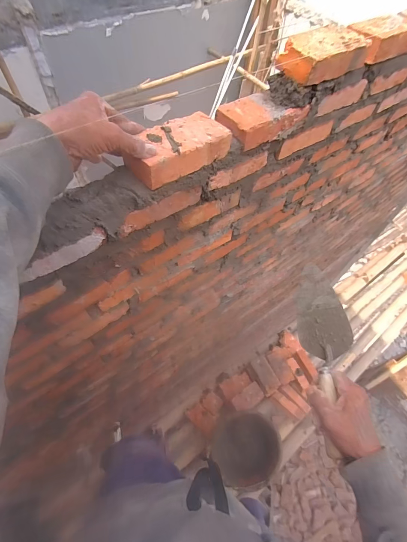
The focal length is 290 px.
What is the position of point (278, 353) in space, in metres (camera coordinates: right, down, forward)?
(0.347, 0.383, 1.331)

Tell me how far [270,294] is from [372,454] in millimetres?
988

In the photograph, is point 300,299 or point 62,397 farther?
point 62,397

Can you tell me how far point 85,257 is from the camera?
1.373ft

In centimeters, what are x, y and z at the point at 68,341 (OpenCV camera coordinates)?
(-26.2, 13.6, 55.5)

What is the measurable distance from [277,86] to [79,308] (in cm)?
50.8

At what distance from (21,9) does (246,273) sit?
236.9cm

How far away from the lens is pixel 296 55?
441 mm

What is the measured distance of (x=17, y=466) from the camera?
2.729 feet

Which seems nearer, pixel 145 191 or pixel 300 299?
pixel 145 191

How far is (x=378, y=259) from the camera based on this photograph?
1749 millimetres

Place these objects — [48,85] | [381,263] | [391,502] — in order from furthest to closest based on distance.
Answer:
[48,85]
[381,263]
[391,502]

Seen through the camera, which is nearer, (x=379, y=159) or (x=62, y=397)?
(x=62, y=397)

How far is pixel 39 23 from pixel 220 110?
2389mm

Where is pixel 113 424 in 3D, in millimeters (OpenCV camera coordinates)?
(-376, 638, 1193)

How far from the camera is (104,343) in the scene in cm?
64.8

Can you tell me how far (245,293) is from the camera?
1041 mm

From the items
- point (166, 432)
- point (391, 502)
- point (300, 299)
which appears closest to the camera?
point (391, 502)

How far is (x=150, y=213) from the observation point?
17.17 inches

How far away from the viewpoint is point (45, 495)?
107.0cm

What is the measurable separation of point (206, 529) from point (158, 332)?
20.66 inches

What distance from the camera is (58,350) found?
0.561 meters

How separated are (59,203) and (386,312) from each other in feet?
5.586
